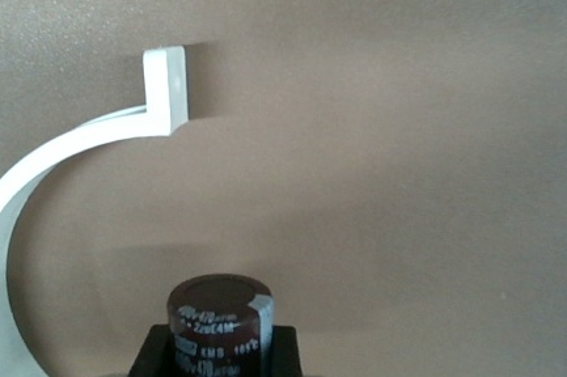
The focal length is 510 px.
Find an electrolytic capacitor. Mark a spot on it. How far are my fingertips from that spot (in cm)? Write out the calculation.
Where the fingertips would meet: pixel (221, 372), depth ≈ 16.4 cm
Electrolytic capacitor: pixel (218, 364), depth ≈ 13.2 cm
Forward = object depth - fingertip depth = 13.2 - 16.4 = -3.2 cm
Right of the fingertips ≈ 0.1 cm
Down from the fingertips ≈ -1.4 cm
Straight-line distance = sqrt(forward^2 + right^2 + down^2) = sqrt((-3.2)^2 + 0.1^2 + (-1.4)^2) = 3.5 cm
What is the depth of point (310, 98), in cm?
17.1
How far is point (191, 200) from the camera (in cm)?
18.6
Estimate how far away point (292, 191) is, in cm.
18.3
